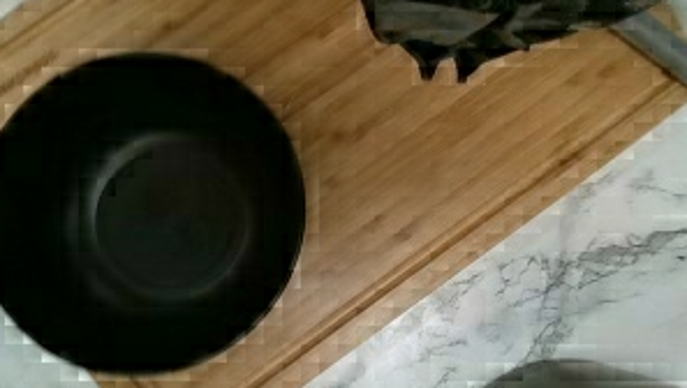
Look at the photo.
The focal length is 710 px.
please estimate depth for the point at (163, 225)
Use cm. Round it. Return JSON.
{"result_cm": 43}
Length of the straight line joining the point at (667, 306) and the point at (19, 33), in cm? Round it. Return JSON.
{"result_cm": 44}
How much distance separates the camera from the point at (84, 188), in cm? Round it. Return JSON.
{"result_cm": 42}
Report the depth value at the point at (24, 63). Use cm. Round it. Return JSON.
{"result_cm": 44}
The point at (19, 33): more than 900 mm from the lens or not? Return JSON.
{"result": false}
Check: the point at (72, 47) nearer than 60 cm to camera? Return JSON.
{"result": true}
